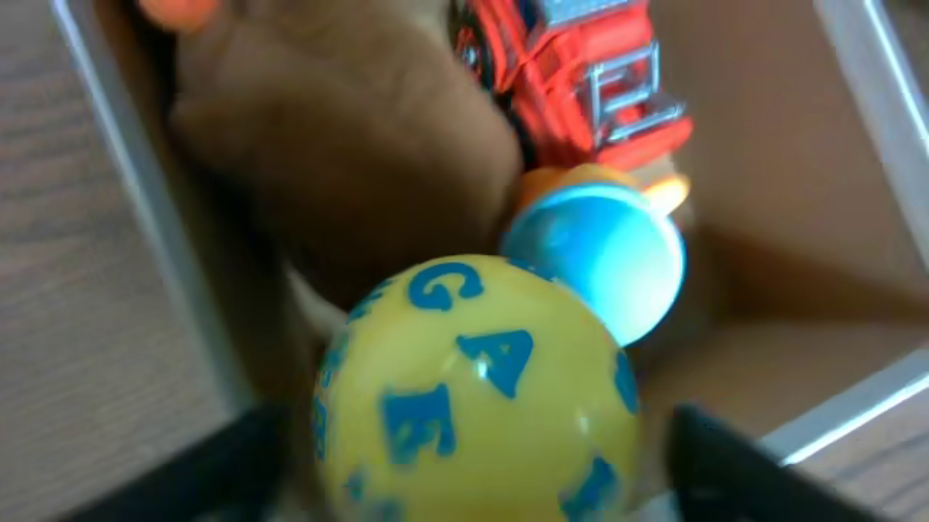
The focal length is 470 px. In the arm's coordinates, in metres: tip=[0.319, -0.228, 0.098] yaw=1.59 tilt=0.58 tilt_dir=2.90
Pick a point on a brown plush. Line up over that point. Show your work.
Brown plush: pixel (336, 161)
Going straight down, the gripper lands at: (463, 428)
Error right in the picture ≈ -0.030 m
Error up in the picture ≈ 0.060 m
Picture right, in the arm's axes = (cos(yaw), sin(yaw)) = (cos(1.59), sin(1.59)) = (-0.019, 1.000)
Picture up, in the arm's axes = (-sin(yaw), cos(yaw)) = (-1.000, -0.019)
Move = error right × picture right + error up × picture up = -0.030 × (-0.019, 1.000) + 0.060 × (-1.000, -0.019) = (-0.059, -0.031) m
Target = tip + move = (0.319, -0.228) + (-0.059, -0.031) = (0.260, -0.259) m
Length of the move = √((-0.059)² + (-0.031)²) = 0.067 m
Lined up to begin with (within 0.02 m)? 0.067 ≥ 0.02, so no
